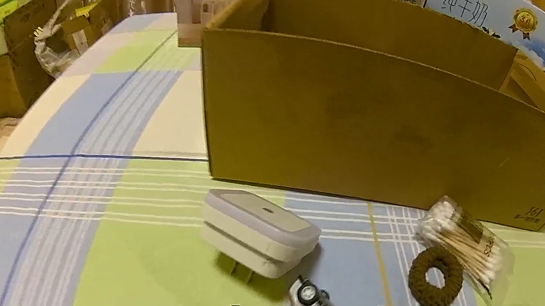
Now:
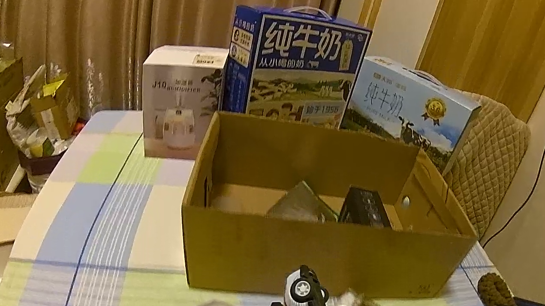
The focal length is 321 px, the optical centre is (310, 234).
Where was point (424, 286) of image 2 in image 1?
[535, 210]
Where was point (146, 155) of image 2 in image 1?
[180, 45]
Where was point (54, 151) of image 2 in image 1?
hidden
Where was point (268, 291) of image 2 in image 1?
[328, 189]
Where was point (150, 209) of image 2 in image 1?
[175, 93]
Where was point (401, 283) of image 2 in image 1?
[510, 199]
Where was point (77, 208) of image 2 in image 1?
[87, 98]
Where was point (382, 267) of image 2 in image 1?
[495, 166]
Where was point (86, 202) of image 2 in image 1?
[98, 91]
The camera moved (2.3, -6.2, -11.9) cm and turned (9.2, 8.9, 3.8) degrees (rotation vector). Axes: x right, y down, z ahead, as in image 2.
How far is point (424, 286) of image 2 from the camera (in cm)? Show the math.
Match in image 1: (535, 210)
Lens distortion: too large to triangulate
Depth by eye ≈ 40.5 cm
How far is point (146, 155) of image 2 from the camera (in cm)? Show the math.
Match in image 1: (180, 45)
Lens distortion: too large to triangulate
Depth by eye ≈ 51.2 cm
